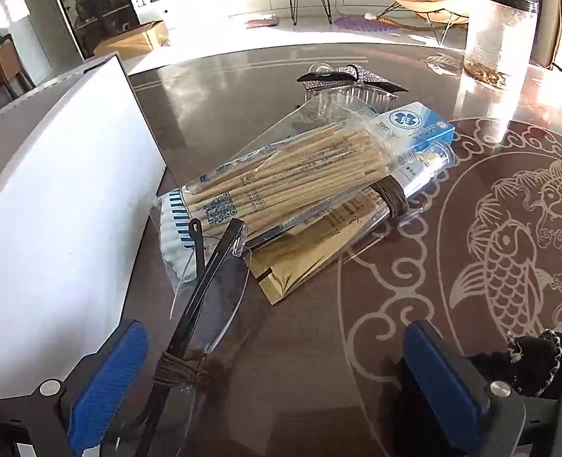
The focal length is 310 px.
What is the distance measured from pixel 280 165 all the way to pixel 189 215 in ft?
0.169

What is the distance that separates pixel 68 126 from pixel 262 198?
10.0 centimetres

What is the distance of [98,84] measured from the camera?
0.133 m

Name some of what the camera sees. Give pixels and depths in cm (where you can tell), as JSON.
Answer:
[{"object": "glasses", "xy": [193, 332]}, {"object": "blue box", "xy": [418, 127], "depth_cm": 16.7}, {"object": "black scrunchie", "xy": [535, 362]}, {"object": "gold sachet", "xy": [305, 252], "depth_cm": 15.6}, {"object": "white container", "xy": [46, 207], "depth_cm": 10.0}]

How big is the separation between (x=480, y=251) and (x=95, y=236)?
0.207m

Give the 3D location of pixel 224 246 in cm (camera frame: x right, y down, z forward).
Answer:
(-2.4, 0.7, 12.7)

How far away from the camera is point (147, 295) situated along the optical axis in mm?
159

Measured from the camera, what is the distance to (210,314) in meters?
0.149

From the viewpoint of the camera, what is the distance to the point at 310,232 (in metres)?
0.160

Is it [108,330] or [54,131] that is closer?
[54,131]

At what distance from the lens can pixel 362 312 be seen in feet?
0.459

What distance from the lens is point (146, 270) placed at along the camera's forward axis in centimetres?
17.0

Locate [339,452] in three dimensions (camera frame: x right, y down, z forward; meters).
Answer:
(0.025, 0.093, 0.102)

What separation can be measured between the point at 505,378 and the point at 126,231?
0.713ft

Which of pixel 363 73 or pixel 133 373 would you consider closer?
pixel 133 373

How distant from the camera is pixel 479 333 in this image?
0.402 ft

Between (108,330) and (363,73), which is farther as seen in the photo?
(363,73)

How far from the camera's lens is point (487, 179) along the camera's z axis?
0.181 metres
